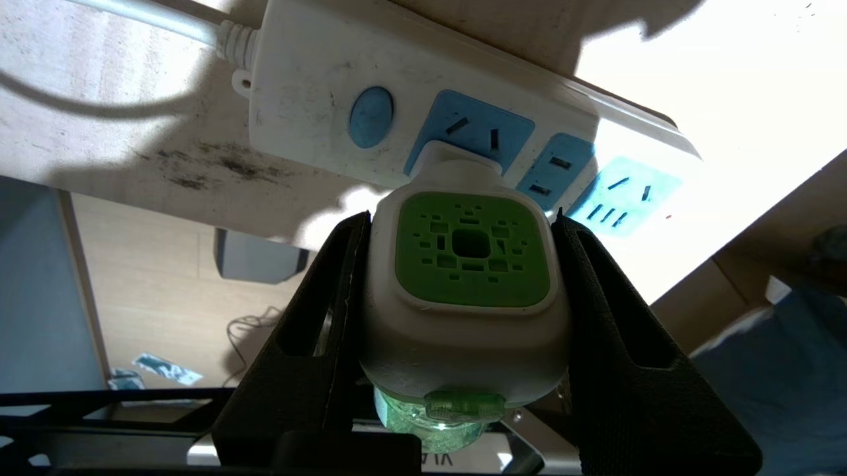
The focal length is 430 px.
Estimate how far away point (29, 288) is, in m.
1.066
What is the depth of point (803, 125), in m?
0.187
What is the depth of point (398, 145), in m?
0.147
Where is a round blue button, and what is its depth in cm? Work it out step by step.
Pixel: (370, 116)
Edges: (366, 149), (376, 86)
Apparent size = √((376 - 366)² + (149 - 86)²) = 64 px
Actual size ≈ 2.1 cm
Depth = focal length × actual size / apparent size = 430 × 2.1 / 64 = 14.1 cm
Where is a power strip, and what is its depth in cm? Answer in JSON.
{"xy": [318, 73], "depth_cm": 13.0}
